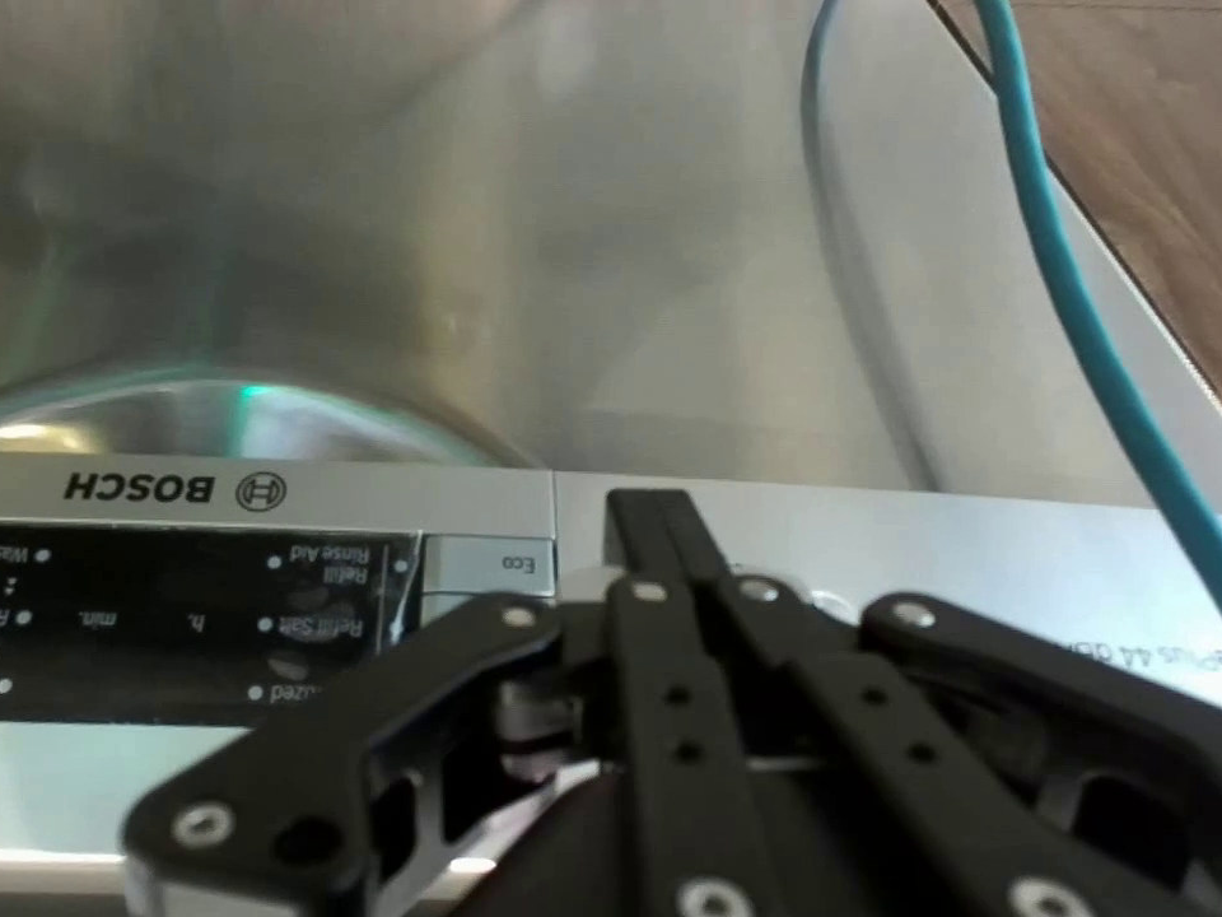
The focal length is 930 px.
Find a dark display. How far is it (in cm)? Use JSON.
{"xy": [66, 625], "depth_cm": 20.2}
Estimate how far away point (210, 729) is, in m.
0.191
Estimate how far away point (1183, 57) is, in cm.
44.3
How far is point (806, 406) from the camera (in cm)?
27.6
